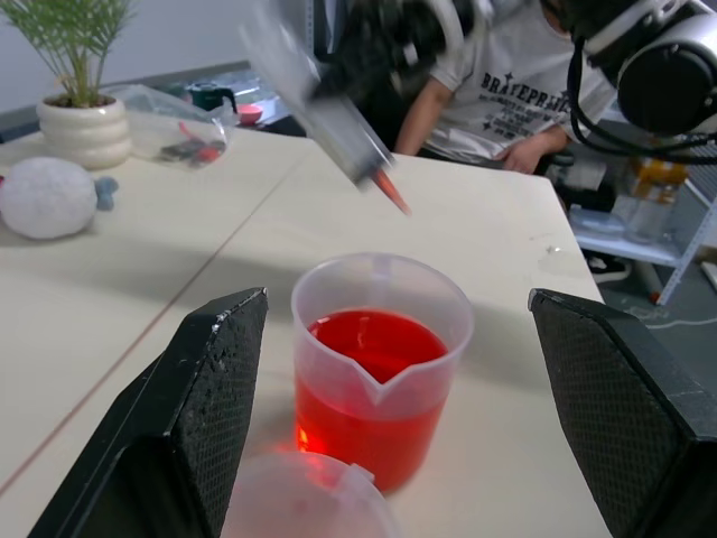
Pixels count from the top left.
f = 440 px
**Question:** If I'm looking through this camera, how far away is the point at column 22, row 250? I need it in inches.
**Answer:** Approximately 15.4 in

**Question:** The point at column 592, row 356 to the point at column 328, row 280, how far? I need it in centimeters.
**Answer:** Approximately 18.9 cm

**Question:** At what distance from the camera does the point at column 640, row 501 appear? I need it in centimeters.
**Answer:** Approximately 6.3 cm

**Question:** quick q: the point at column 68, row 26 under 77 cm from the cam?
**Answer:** Yes

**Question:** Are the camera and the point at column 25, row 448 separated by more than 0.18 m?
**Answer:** Yes

